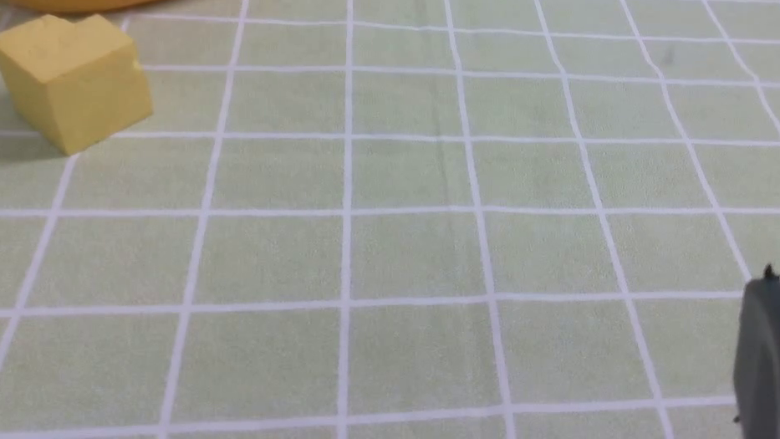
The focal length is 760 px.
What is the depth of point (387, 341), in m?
0.239
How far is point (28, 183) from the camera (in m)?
0.265
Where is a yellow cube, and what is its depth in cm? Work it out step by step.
Pixel: (76, 82)
Opposite edges: (49, 15), (101, 140)
Span in the image = √((101 − 49)² + (140 − 15)²) = 135 px
Actual span ≈ 4.8 cm
Distance from the camera = focal length × actual span / span in the image = 760 × 4.8 / 135 = 27.0 cm
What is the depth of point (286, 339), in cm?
23.5
